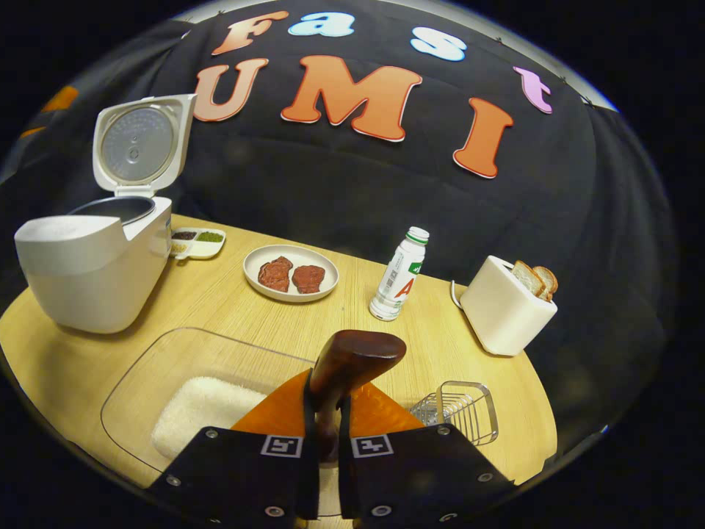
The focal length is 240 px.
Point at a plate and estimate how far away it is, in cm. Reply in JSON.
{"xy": [301, 256], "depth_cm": 58.3}
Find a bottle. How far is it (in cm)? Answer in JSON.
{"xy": [396, 285], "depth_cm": 39.7}
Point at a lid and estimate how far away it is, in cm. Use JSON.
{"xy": [154, 164], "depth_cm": 33.9}
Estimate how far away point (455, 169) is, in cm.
54.9
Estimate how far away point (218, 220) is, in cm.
78.6
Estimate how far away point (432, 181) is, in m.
0.586
